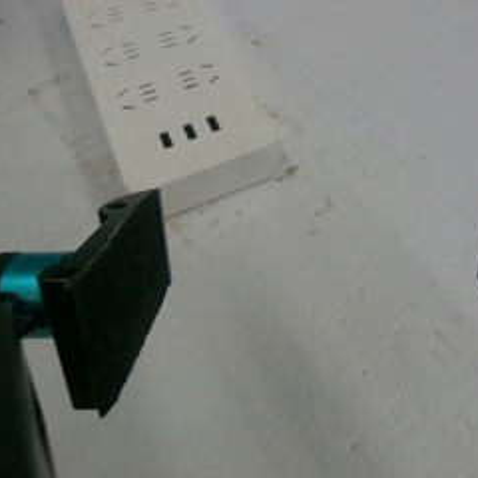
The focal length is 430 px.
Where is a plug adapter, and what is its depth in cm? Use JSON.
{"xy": [190, 134], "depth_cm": 23.9}
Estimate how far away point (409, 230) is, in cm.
24.4
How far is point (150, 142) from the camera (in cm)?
23.6
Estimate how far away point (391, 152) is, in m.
0.271
